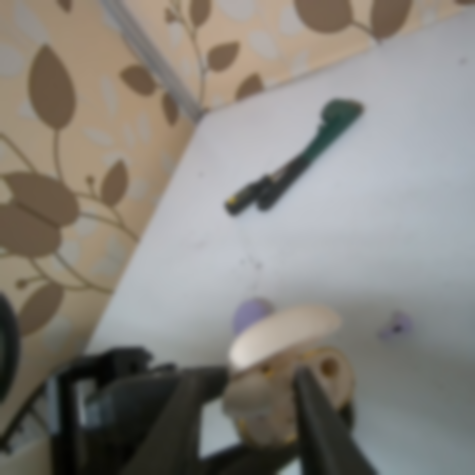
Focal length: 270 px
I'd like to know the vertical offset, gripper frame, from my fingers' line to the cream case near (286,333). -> up: 0.008 m
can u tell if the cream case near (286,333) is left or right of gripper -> right
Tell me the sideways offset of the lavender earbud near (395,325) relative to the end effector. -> right: 0.143 m
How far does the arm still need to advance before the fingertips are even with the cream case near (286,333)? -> 0.014 m
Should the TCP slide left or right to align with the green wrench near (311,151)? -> right
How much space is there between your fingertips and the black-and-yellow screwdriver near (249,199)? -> 0.374 m
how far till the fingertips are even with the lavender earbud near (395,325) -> 0.127 m
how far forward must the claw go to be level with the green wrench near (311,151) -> 0.378 m
